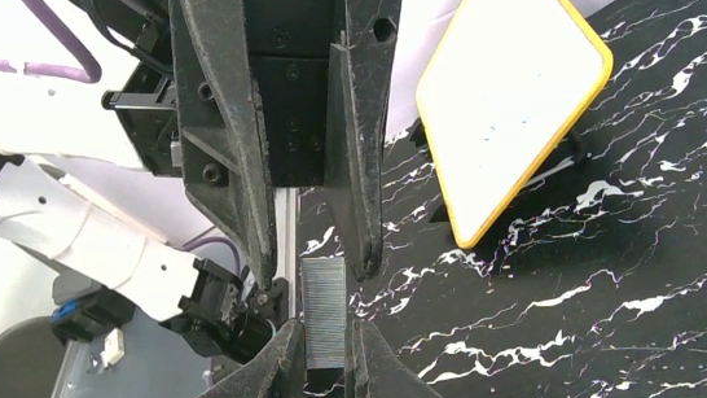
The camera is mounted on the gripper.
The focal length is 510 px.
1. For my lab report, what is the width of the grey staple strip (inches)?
0.5 in
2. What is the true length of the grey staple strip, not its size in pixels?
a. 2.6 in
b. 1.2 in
b. 1.2 in
